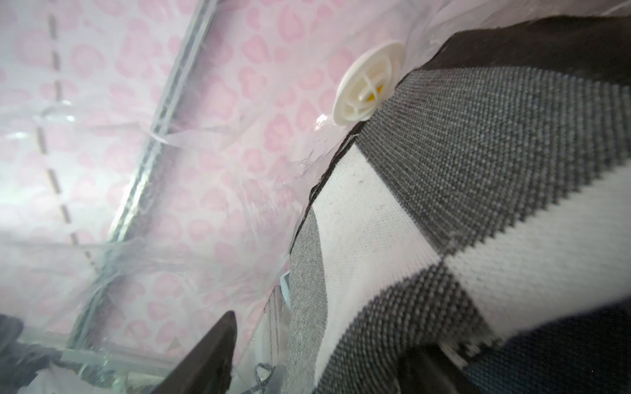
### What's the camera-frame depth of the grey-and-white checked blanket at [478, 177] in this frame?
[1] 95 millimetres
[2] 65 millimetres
1

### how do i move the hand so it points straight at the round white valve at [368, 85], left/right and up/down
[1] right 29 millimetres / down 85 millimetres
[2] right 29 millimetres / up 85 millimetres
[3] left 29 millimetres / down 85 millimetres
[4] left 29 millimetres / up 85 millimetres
2

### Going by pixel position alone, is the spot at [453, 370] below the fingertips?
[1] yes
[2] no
1

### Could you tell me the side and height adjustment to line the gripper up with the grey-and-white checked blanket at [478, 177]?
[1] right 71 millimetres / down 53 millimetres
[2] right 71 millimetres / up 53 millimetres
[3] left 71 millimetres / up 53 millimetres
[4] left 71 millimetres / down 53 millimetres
2

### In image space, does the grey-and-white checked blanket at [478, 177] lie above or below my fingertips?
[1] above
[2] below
1

